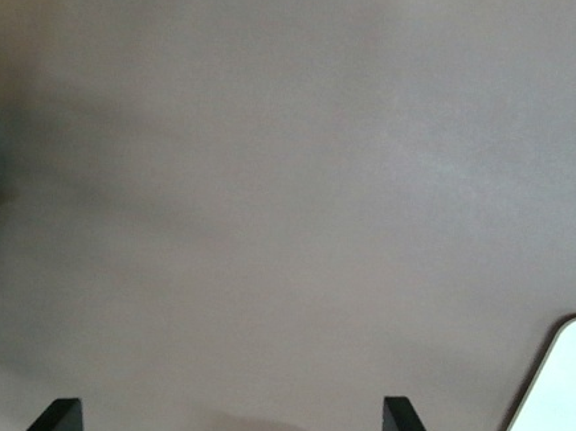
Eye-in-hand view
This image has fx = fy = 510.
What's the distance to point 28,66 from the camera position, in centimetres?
approx. 50 cm
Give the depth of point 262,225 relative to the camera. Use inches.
approx. 20 in
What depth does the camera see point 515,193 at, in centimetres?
approx. 50 cm
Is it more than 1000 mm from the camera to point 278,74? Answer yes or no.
no
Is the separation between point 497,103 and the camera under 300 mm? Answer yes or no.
no
